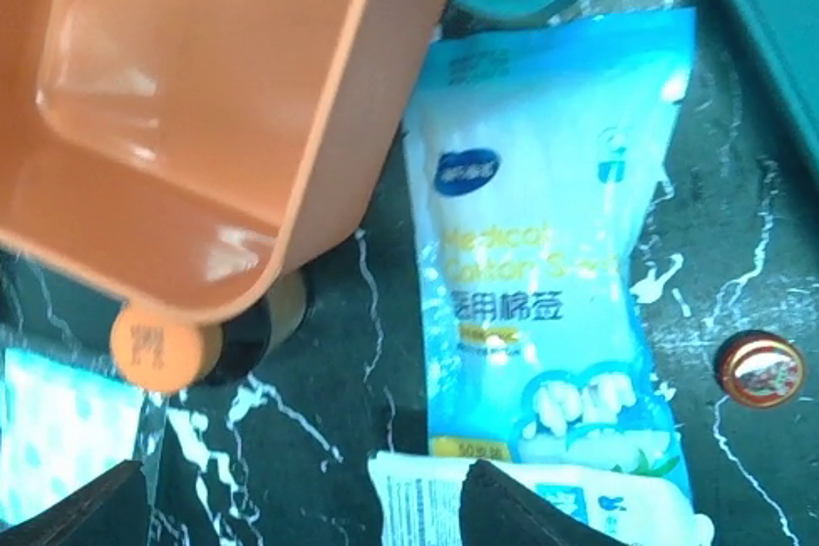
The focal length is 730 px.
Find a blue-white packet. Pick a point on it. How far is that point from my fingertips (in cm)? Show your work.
Where the fingertips would meet: pixel (301, 475), depth ≈ 14.9 cm
Blue-white packet: pixel (543, 106), depth ≈ 23.4 cm
Ahead = object depth - fingertip depth = 23.4 - 14.9 = 8.5 cm
Right of the fingertips ≈ 7.7 cm
Down from the fingertips ≈ -10.8 cm
Total distance = √(ahead² + right² + down²) = √(8.5² + 7.7² + (-10.8)²) = 15.8 cm
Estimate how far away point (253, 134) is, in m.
0.279
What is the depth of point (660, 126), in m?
0.226
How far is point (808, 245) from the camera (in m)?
0.245
